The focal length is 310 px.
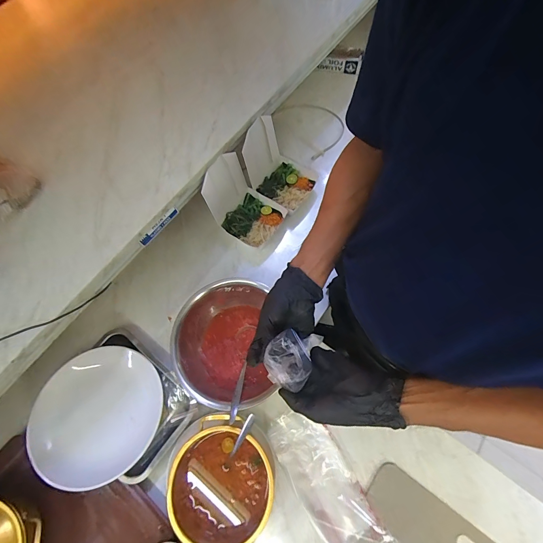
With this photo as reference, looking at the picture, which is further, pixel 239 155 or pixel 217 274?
pixel 217 274

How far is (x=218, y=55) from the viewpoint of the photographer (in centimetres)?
105.6

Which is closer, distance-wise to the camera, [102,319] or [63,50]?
[102,319]

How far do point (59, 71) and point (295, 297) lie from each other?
100.0 cm

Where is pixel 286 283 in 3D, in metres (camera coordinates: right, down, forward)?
(0.021, 0.016, 0.451)

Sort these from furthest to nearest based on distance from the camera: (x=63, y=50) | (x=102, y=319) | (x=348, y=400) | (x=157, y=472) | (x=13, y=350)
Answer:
(x=63, y=50), (x=102, y=319), (x=157, y=472), (x=13, y=350), (x=348, y=400)

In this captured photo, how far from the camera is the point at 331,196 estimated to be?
0.438m

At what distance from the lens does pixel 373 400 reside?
37.6 cm

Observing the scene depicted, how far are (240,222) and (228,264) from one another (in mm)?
105

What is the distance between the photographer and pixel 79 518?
0.585 meters

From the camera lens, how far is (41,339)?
1.647ft

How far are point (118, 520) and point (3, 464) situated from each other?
0.248m

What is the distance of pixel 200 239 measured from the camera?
755mm

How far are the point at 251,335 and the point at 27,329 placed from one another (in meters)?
0.381

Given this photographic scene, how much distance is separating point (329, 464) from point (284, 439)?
3.56 inches

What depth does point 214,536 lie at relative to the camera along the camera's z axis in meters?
0.533

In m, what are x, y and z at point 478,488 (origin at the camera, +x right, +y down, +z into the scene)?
(0.370, 0.385, 0.573)

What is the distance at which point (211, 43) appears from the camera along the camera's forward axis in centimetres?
102.1

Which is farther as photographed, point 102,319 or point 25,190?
point 102,319

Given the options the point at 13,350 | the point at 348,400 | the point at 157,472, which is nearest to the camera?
the point at 348,400

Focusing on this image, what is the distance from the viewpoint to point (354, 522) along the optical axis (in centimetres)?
55.6

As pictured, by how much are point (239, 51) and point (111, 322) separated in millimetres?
1027

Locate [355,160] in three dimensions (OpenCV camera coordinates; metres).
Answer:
(0.114, -0.152, 0.410)
